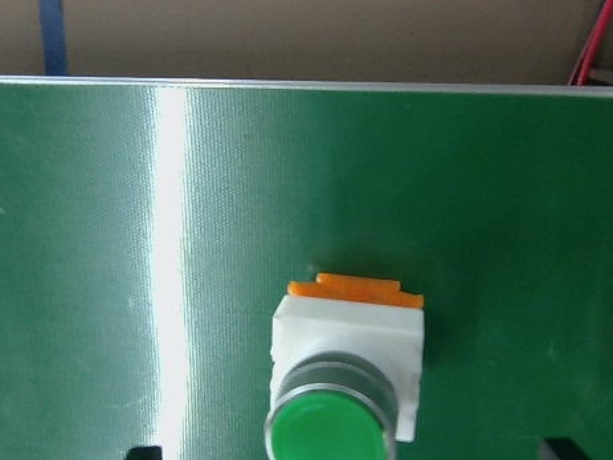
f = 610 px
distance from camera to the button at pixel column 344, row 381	6 inches
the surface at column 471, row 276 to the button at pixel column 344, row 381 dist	2 inches
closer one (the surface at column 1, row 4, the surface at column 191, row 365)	The surface at column 191, row 365
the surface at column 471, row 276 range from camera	7 inches
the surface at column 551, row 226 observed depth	6 inches
